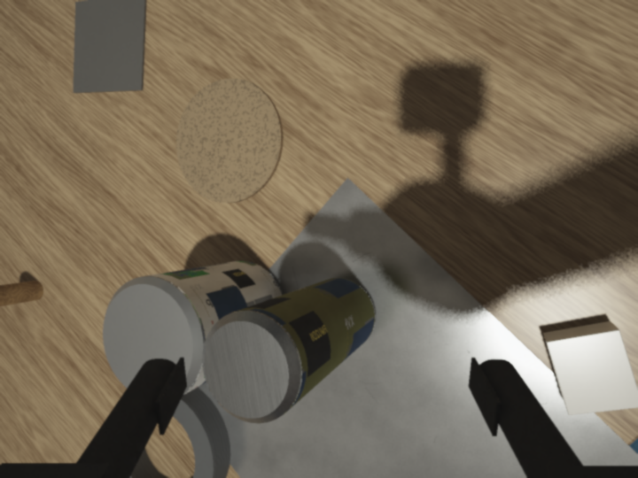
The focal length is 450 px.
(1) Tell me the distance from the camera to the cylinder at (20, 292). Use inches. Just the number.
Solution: 16.9
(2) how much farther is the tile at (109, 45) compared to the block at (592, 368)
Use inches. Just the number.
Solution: 5.9
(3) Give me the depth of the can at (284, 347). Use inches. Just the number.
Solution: 7.9
